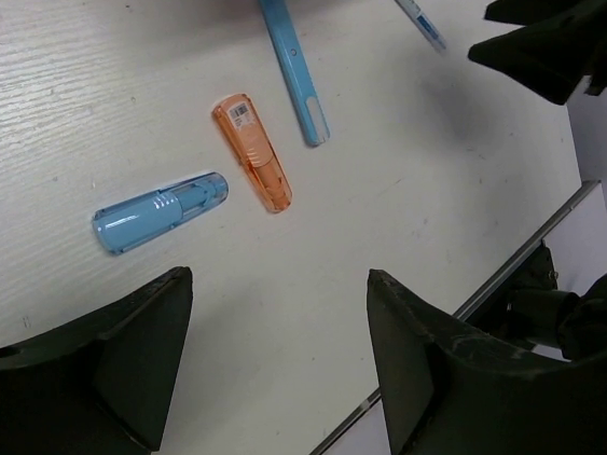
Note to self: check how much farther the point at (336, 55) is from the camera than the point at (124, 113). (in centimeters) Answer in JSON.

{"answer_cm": 9.3}

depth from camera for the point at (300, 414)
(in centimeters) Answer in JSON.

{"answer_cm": 32.9}

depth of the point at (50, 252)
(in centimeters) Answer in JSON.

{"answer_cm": 22.7}

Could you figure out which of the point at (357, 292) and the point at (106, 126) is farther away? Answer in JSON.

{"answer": "point at (357, 292)"}

